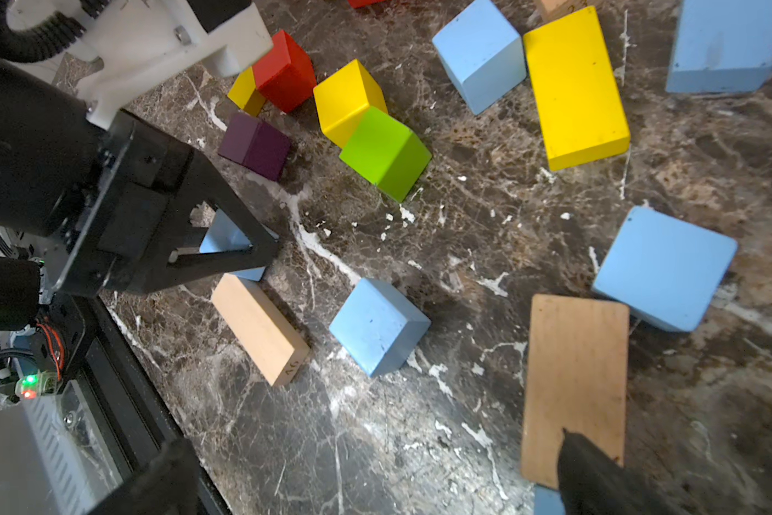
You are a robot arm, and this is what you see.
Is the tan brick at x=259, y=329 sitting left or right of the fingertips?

Left.

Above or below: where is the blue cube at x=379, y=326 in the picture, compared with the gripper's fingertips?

Above.

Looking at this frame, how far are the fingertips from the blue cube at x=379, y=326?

6.9cm.

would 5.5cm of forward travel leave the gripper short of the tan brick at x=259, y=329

Yep.

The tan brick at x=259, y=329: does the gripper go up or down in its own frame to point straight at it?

Down.

